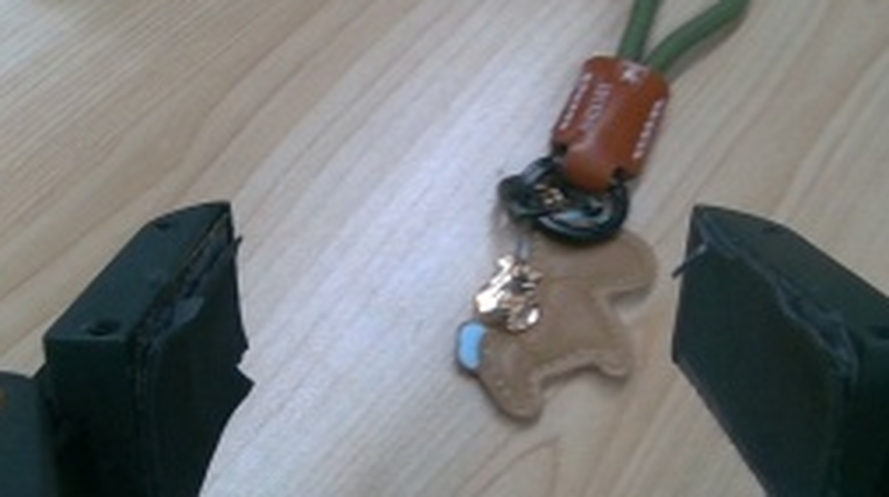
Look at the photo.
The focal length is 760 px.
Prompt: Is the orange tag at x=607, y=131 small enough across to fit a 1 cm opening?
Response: no

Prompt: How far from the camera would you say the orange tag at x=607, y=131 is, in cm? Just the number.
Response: 20.1

